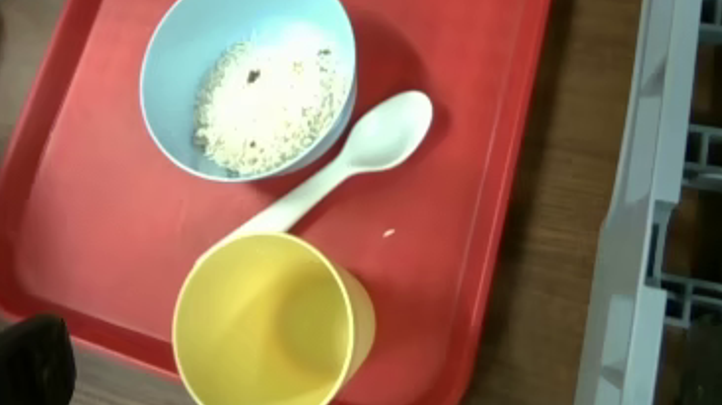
Q: Rejecting the object shown lower in the frame, which of the rice or the yellow cup would be chosen?
A: the rice
Q: From the camera's view, to sweep the yellow cup away from the gripper, do you sweep to the left?
A: yes
Q: If you crop this photo a little at a time from the bottom edge, which of the rice or the yellow cup gets cut off first?
A: the yellow cup
